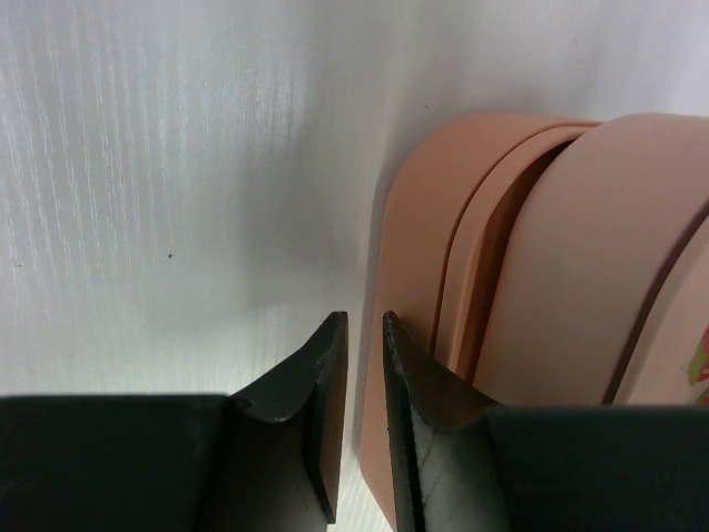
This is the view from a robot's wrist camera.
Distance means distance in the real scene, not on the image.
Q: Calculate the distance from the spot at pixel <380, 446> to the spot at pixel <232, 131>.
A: 12.5 cm
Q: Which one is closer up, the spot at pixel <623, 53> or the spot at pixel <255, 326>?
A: the spot at pixel <255, 326>
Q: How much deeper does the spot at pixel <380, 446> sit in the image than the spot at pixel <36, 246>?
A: 5.5 cm
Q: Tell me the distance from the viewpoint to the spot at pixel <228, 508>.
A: 3.9 cm
